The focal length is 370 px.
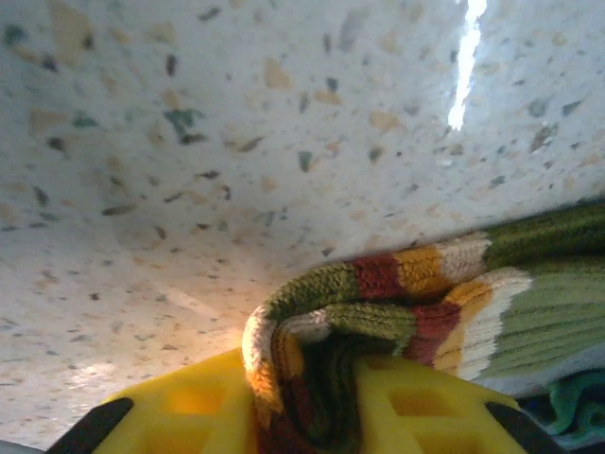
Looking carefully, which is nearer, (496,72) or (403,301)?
(496,72)

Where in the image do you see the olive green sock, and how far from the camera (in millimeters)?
(406, 284), 76 millimeters

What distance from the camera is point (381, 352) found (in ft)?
0.269

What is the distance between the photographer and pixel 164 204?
0.179 feet

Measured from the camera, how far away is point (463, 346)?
9.8cm

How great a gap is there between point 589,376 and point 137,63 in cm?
25.4

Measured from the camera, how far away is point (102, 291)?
66 mm

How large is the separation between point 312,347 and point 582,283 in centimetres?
6.4

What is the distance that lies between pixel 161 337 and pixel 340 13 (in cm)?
7.3

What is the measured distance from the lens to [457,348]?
97 mm

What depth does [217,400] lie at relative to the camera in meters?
0.069

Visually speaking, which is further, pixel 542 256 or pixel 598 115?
pixel 542 256

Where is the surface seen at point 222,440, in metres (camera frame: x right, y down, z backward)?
(-0.012, 0.032, -0.054)

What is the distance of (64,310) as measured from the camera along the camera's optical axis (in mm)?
67

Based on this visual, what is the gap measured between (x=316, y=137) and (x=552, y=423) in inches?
9.16

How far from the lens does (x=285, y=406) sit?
66 mm

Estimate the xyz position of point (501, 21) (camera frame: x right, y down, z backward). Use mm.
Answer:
(25, -25, -45)
